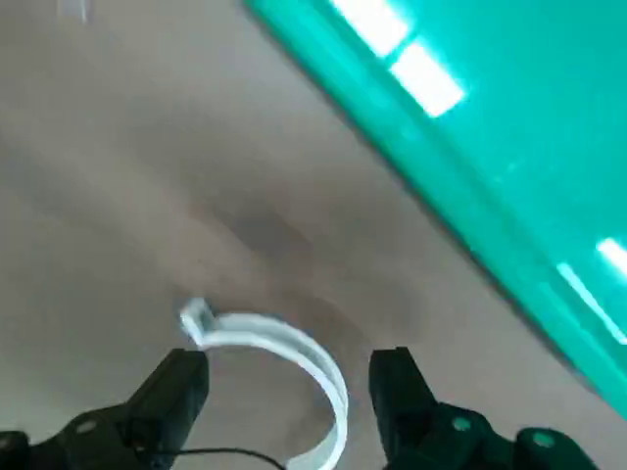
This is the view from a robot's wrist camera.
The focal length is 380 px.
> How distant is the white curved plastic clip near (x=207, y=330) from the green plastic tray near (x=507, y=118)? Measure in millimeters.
~186 mm
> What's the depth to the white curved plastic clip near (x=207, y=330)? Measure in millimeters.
~210 mm
